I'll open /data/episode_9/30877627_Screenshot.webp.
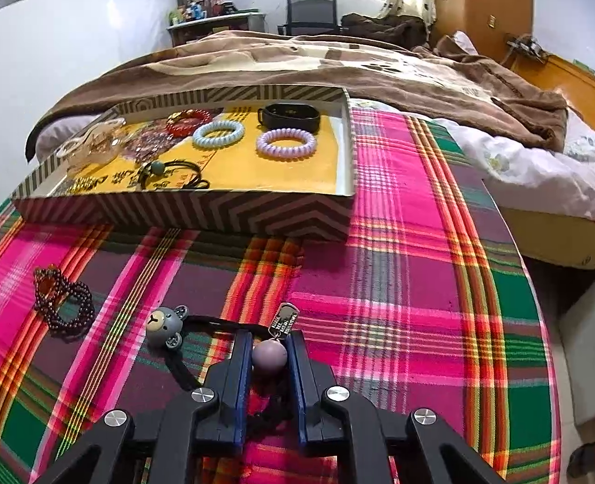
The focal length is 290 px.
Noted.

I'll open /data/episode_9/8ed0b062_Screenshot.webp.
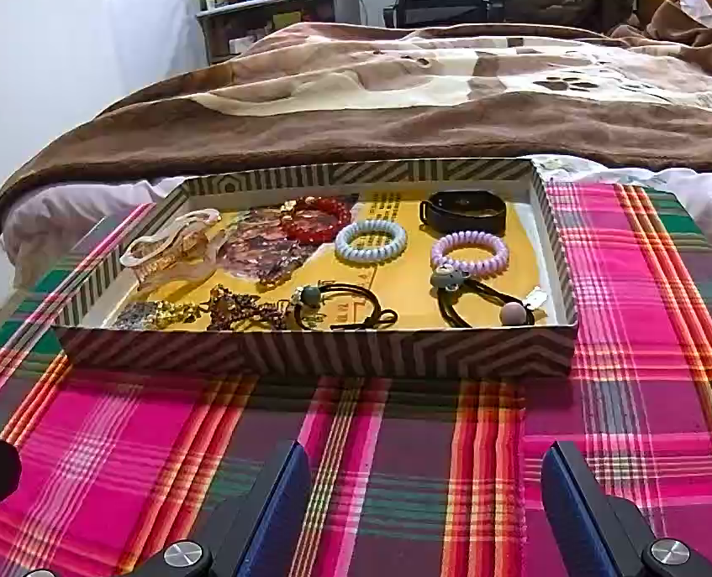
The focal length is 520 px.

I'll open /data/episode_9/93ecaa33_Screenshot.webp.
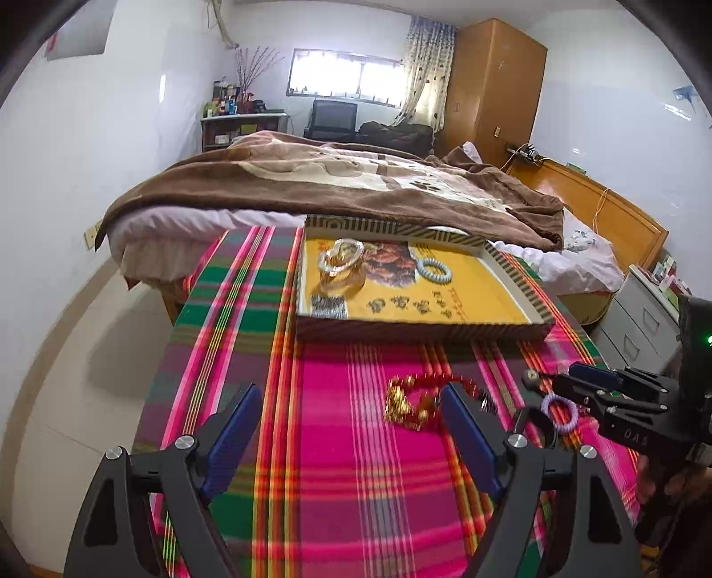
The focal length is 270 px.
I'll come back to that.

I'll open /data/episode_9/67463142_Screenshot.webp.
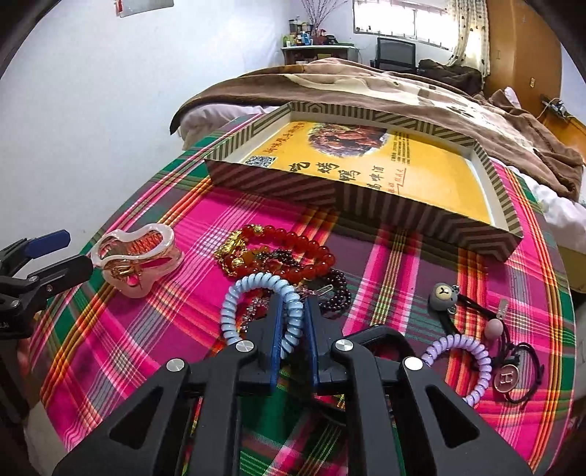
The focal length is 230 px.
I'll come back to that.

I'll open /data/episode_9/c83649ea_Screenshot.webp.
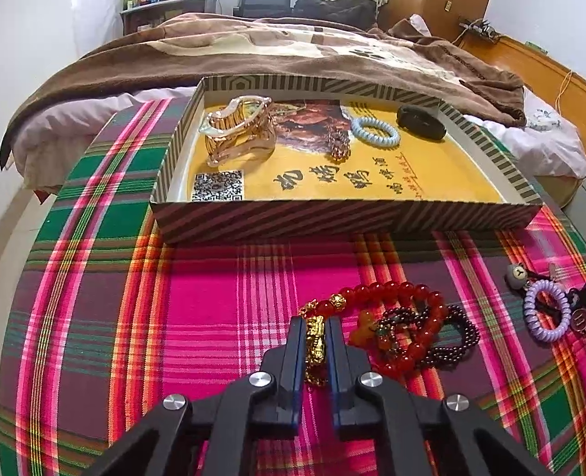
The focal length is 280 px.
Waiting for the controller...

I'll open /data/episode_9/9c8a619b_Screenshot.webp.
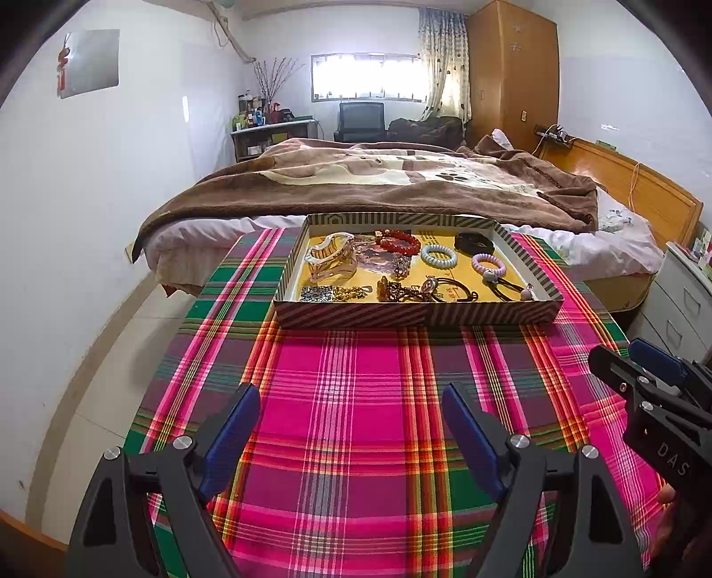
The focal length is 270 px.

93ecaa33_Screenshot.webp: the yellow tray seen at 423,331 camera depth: 260 millimeters.
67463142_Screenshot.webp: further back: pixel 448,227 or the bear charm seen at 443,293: Pixel 448,227.
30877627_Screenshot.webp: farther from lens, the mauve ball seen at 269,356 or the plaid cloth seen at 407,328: The plaid cloth.
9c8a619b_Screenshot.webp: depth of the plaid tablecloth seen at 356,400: 212 millimeters.
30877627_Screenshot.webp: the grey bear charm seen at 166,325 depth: 118 millimeters.
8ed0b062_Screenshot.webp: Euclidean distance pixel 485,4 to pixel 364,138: 2086 millimeters.
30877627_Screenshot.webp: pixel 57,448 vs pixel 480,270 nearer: Pixel 57,448.
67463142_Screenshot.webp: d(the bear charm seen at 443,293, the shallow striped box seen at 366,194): 93 millimeters.
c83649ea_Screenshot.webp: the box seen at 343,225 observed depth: 171 millimeters.
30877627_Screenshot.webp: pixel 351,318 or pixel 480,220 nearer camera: Pixel 351,318.
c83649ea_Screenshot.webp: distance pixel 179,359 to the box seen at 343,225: 121 millimeters.
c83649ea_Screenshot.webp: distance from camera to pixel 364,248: 176 millimeters.
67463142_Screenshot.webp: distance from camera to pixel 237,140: 257 millimeters.
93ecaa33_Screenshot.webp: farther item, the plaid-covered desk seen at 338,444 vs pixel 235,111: Pixel 235,111.
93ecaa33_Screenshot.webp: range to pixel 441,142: 2174 millimeters.
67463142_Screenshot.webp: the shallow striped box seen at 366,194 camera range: 165 millimeters.
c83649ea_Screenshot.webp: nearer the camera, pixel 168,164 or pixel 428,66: Pixel 168,164.
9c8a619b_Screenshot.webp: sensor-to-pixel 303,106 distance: 2103 millimeters.
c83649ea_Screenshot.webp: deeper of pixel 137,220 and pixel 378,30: Pixel 378,30.
